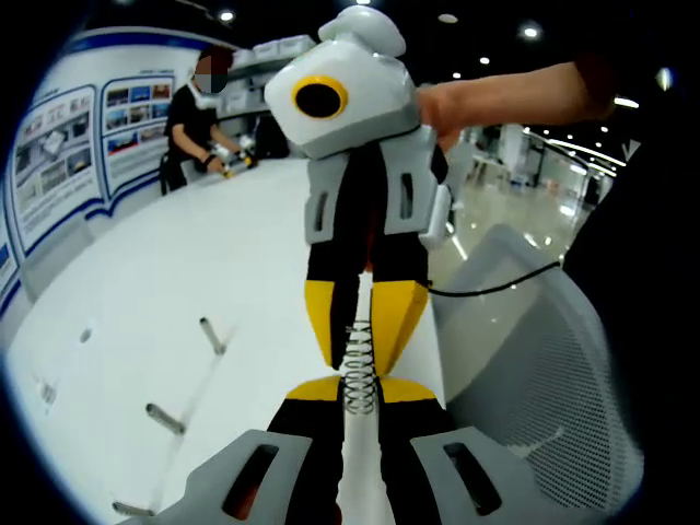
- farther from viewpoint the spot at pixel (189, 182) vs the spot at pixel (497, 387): the spot at pixel (189, 182)
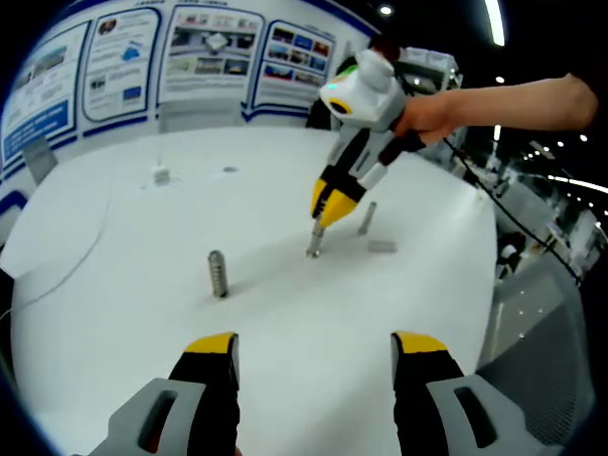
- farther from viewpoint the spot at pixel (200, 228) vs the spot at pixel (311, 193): the spot at pixel (311, 193)
